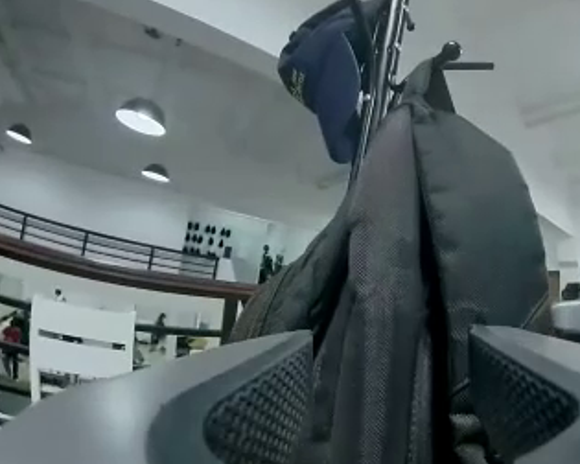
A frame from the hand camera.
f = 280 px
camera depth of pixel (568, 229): 335.5 centimeters
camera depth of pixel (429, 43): 186.1 centimeters
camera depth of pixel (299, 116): 421.1 centimeters
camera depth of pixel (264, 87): 358.6 centimeters
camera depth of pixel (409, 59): 176.8 centimeters
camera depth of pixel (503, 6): 146.4 centimeters
